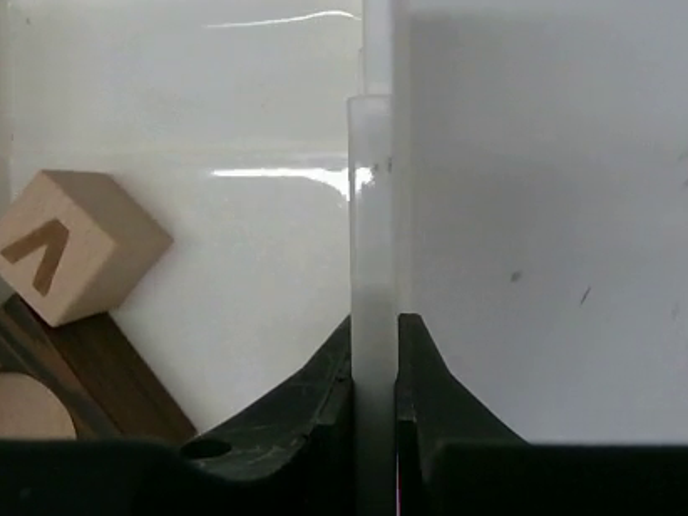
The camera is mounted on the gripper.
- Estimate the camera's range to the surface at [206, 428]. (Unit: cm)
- 20.8 cm
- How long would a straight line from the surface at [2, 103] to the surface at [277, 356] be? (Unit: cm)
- 11.2 cm
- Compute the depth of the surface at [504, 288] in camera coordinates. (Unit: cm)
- 30.1 cm
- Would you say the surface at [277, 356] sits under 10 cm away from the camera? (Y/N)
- N
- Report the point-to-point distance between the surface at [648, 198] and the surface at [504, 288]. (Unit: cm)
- 8.1 cm
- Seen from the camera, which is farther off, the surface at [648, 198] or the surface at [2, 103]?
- the surface at [648, 198]
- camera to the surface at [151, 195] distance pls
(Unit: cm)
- 20.8 cm
